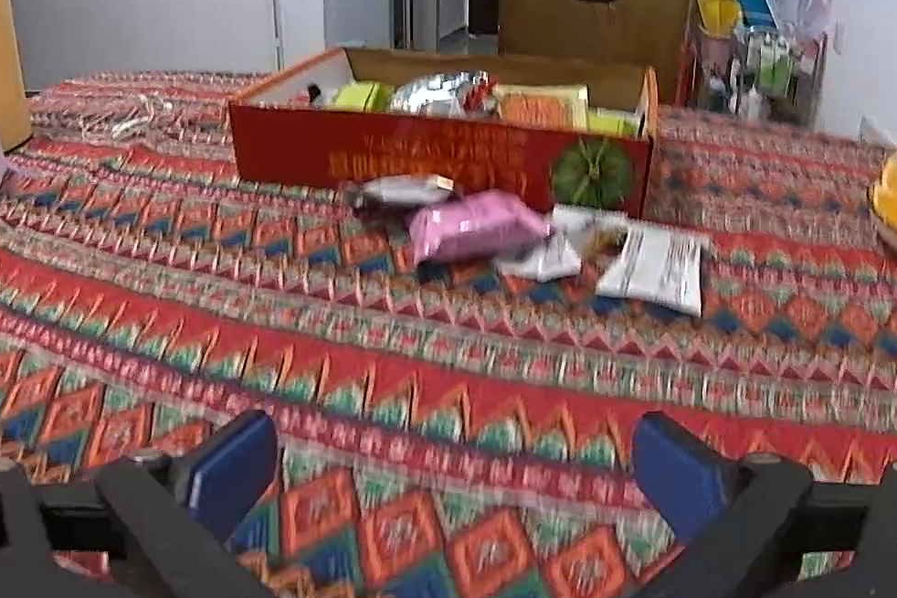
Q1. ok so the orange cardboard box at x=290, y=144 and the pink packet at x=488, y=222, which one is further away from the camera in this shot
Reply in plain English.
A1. Of the orange cardboard box at x=290, y=144 and the pink packet at x=488, y=222, the one with the larger depth is the orange cardboard box.

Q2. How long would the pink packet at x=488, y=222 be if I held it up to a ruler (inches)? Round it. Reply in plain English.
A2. The true length of the pink packet at x=488, y=222, not its pixel size, is 3 inches.

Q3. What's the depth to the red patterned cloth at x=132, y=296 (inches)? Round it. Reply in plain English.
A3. The estimated depth of the red patterned cloth at x=132, y=296 from the camera is 15 inches.

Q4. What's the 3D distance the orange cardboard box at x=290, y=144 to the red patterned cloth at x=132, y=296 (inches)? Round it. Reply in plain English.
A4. The distance separating the orange cardboard box at x=290, y=144 and the red patterned cloth at x=132, y=296 is roughly 7 inches.

